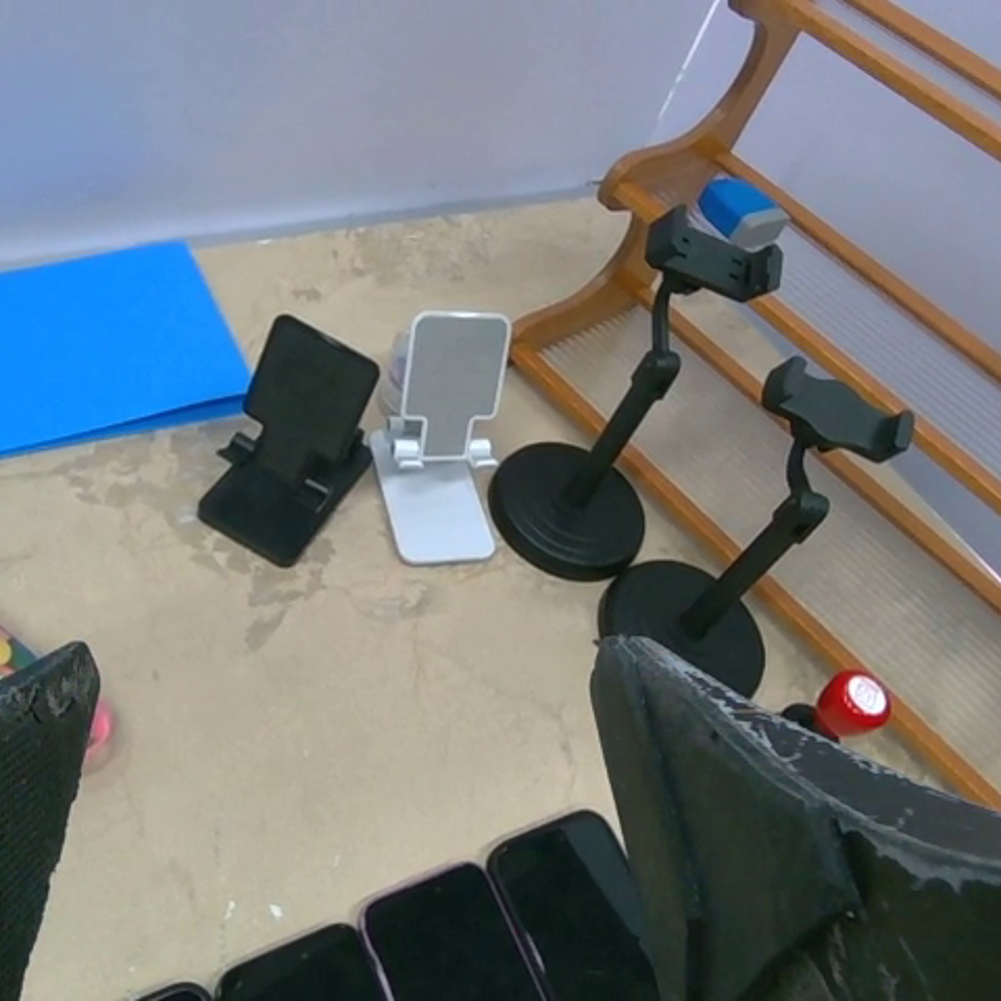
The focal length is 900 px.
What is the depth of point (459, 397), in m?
0.557
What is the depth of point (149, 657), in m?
0.484
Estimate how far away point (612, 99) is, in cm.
86.3
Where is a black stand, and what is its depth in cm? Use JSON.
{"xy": [270, 501], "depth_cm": 55.6}
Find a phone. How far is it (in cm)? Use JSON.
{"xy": [559, 866], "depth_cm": 46.4}
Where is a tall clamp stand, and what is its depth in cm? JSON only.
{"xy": [564, 505], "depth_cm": 60.9}
